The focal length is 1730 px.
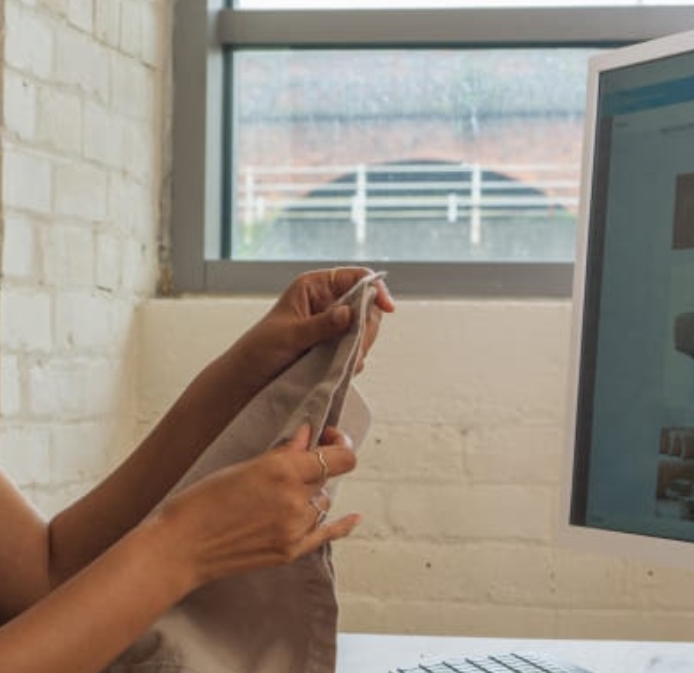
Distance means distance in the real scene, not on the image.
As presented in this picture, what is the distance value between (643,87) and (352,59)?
1.31m

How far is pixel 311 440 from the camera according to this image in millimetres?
1136

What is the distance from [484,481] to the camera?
7.77 feet

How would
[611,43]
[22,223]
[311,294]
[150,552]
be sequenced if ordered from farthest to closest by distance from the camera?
[611,43]
[22,223]
[311,294]
[150,552]

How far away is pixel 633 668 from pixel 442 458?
0.91 m

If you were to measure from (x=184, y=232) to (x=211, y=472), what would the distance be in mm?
1447

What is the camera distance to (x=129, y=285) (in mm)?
2484

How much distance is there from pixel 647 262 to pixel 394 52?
134 cm

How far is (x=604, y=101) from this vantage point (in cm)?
144

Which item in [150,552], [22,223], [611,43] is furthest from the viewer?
[611,43]

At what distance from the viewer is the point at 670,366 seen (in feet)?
4.37

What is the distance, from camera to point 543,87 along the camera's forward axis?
258 cm

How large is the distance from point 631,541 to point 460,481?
1.01 metres

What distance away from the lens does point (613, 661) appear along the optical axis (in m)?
1.51

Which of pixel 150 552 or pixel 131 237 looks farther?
pixel 131 237

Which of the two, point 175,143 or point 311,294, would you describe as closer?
point 311,294

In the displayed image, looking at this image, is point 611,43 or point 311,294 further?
point 611,43

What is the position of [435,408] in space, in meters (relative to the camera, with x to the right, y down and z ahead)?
(0.12, 0.10, 2.38)

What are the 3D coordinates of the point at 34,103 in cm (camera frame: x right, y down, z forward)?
(-38, -29, 217)

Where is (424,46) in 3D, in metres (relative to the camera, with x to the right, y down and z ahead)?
(0.12, -0.44, 2.62)

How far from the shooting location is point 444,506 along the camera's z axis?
93.8 inches

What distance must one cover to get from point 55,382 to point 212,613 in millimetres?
1103

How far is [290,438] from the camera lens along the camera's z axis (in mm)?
1136
